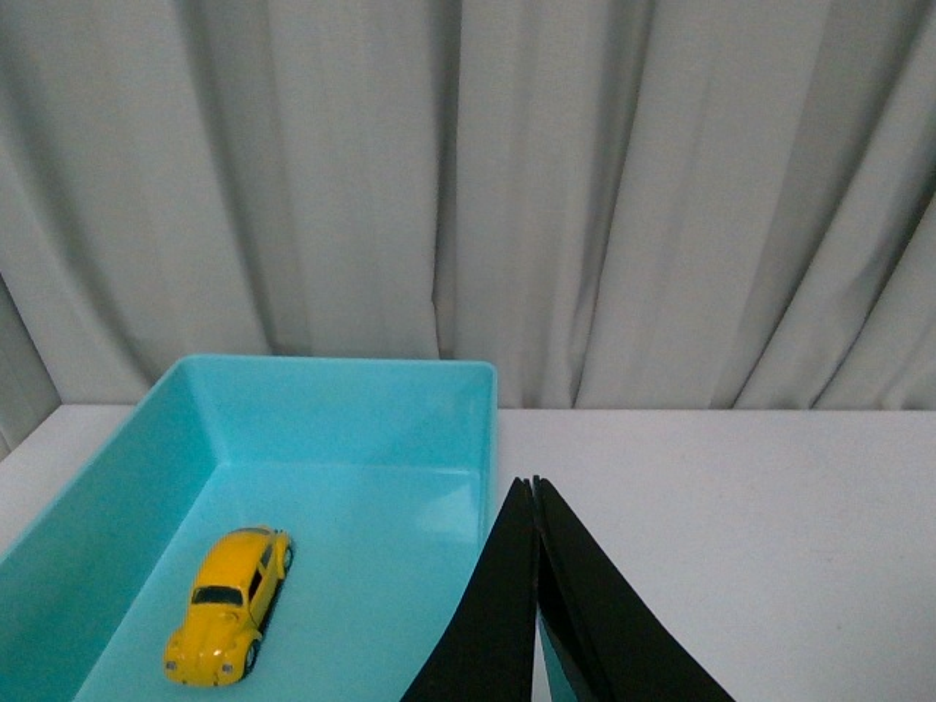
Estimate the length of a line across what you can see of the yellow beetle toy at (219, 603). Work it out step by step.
Real size ≈ 4.6 cm
Edges: (192, 593), (266, 620)
Size in the image = √((266 - 192)² + (620 - 593)²) = 79 px
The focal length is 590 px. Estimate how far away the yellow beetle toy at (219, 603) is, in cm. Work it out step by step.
Distance = focal length · real size / size in the image = 590 · 4.6 / 79 = 34.4 cm
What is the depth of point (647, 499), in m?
0.460
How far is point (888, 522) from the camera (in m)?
0.446
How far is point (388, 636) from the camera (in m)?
0.355
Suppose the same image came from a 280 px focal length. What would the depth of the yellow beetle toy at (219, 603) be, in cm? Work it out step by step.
Distance = focal length · real size / size in the image = 280 · 4.6 / 79 = 16.3 cm
